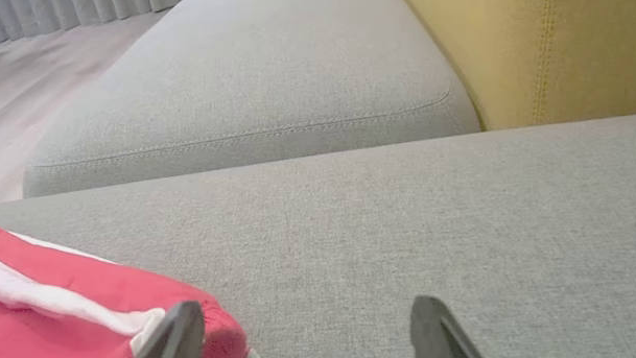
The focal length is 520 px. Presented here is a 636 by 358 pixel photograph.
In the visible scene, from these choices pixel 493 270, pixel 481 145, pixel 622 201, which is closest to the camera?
pixel 493 270

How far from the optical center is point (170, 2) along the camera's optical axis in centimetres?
368.1

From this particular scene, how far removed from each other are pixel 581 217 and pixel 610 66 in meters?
0.272

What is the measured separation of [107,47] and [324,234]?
2.936 metres

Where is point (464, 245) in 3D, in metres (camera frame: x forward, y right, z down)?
(0.262, 0.074, 0.034)

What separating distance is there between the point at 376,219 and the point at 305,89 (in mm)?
347

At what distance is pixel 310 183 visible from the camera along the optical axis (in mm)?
361

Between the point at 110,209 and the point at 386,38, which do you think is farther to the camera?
the point at 386,38

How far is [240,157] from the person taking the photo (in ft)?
1.909

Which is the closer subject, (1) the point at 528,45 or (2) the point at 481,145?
(2) the point at 481,145

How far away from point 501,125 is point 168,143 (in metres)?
0.367

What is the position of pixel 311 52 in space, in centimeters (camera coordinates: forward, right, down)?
(70.5, -0.9, -16.0)

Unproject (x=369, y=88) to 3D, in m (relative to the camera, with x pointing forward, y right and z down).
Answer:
(0.605, 0.056, -0.099)

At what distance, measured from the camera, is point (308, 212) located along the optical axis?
31.6 cm

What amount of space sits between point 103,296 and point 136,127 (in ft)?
1.415

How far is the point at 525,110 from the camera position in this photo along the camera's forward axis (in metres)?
0.542

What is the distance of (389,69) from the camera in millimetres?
643

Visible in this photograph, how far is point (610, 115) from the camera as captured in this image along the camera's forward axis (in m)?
0.502

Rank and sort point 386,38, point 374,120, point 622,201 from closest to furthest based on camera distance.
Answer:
1. point 622,201
2. point 374,120
3. point 386,38

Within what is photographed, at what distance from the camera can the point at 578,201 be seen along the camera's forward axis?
0.286 m

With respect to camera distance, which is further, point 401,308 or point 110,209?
point 110,209

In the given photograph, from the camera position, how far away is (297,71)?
0.652 m

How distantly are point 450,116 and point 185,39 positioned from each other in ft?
1.607
